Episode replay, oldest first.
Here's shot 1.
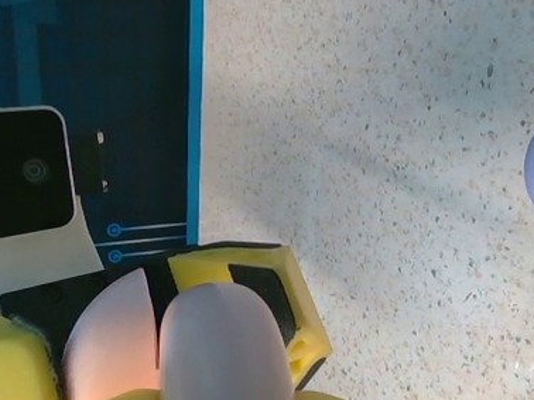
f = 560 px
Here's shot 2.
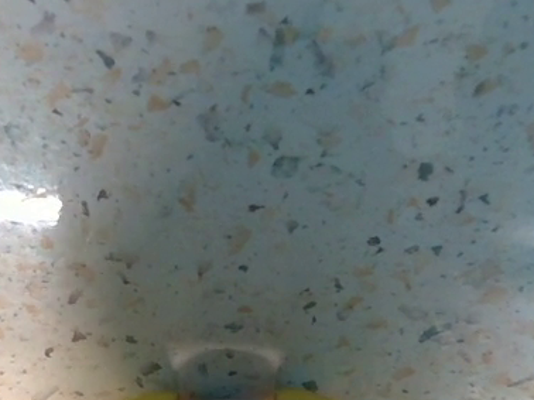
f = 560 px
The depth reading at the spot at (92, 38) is 6.1cm.
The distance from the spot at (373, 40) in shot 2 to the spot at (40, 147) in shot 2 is 4.2cm.
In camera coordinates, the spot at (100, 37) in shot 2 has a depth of 6.1cm.
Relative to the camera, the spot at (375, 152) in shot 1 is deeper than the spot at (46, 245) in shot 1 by 15.7cm.
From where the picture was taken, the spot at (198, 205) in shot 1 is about 64.9cm away.
